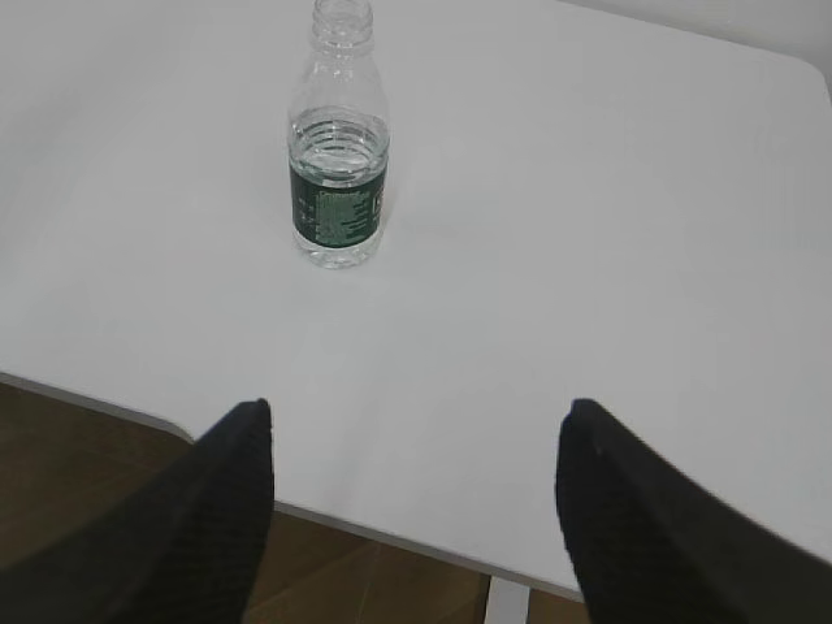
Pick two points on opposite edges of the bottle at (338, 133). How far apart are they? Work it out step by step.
Real span ≈ 5.8 cm
Opposite edges: (289, 133), (390, 133)
Span in pixels = 390 - 289 = 101 px
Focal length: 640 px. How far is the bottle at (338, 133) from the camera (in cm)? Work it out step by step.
Distance = focal length · real span / span in pixels = 640 · 5.8 / 101 = 36.8 cm
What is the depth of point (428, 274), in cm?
44.1
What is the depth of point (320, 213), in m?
0.387
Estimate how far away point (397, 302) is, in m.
0.424
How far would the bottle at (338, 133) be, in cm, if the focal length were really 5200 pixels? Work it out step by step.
Distance = focal length · real span / span in pixels = 5200 · 5.8 / 101 = 298.6 cm
